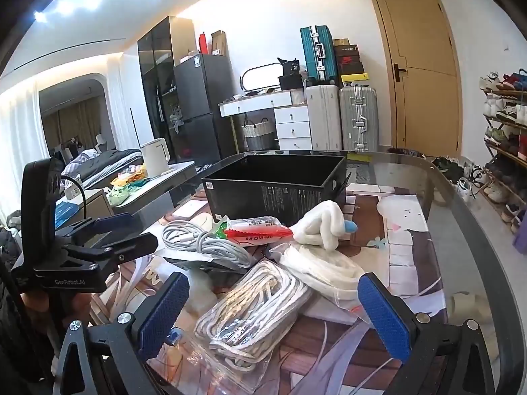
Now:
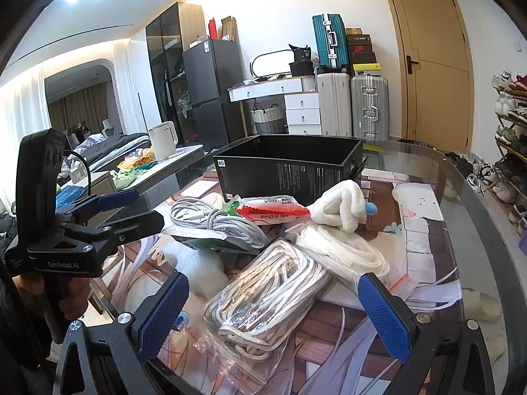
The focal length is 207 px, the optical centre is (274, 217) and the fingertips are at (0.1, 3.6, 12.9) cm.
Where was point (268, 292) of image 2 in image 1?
[254, 309]
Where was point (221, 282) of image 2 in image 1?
[210, 300]
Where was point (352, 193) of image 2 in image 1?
[332, 214]
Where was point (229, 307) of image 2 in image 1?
[218, 323]
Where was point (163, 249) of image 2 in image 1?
[157, 269]
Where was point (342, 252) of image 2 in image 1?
[323, 269]
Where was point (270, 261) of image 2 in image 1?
[255, 281]
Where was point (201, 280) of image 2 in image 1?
[193, 299]
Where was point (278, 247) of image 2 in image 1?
[262, 266]
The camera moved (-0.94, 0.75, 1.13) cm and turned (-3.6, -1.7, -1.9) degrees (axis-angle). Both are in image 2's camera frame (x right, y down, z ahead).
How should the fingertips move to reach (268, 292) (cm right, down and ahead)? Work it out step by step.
In image 1: (254, 309)
Lens distortion: too large to triangulate
Depth by eye ≈ 13.9 cm
Right of the camera ≈ -0.4 cm
Down from the camera ≈ 5.3 cm
From the fingertips = (right, down, depth) - fingertips = (-0.4, 5.3, 13.9) - (0.1, 3.6, 12.9) = (-0.5, 1.7, 1.0) cm
Between the fingers? no
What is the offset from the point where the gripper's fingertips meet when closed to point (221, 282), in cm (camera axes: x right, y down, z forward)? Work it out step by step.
In image 1: (210, 300)
Lens distortion: small
Without the rotation = (210, 300) rotated by (3.6, 1.7, 1.9) degrees = (216, 283)
Disparity in x = 216 - 221 = -5 px, too small to triangulate
Depth by eye ≈ 16.7 cm
Right of the camera ≈ -4.6 cm
Down from the camera ≈ 5.6 cm
From the fingertips = (right, down, depth) - fingertips = (-4.6, 5.6, 16.7) - (0.1, 3.6, 12.9) = (-4.7, 2.0, 3.8) cm
Between the fingers? no
